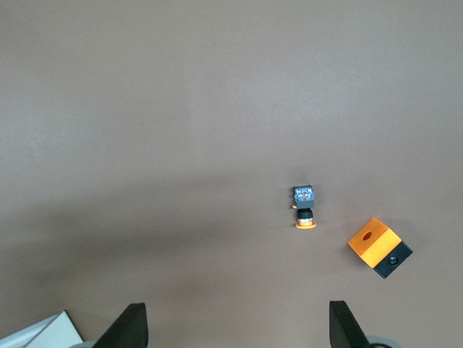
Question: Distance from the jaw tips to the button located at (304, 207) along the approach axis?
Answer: Close to 15.7 inches.

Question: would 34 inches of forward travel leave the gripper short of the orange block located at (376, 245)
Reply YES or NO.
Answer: NO.

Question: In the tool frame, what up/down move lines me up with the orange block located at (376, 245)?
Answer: You'd move 2.8 inches down.

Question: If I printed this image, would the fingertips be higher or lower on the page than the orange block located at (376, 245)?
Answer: The fingertips are lower in the image.

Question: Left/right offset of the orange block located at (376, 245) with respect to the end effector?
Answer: It's 8.5 inches to the right.

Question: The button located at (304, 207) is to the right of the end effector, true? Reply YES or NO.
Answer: YES.

